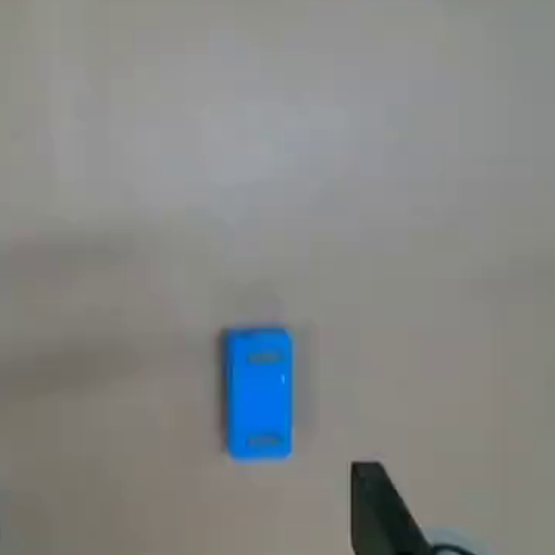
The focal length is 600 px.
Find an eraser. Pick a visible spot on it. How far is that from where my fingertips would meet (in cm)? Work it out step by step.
Where the fingertips would meet: at (178, 467), depth ≈ 15.6 cm
Eraser: at (257, 390), depth ≈ 49.7 cm
Forward = object depth − fingertip depth = 49.7 − 15.6 = 34.1 cm
Right of the fingertips ≈ 4.6 cm
Down from the fingertips ≈ 5.7 cm
Distance = √(forward² + right² + down²) = √(34.1² + 4.6² + 5.7²) = 34.9 cm
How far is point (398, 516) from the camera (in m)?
0.112
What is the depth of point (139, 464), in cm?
52.7
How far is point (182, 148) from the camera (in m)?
0.501
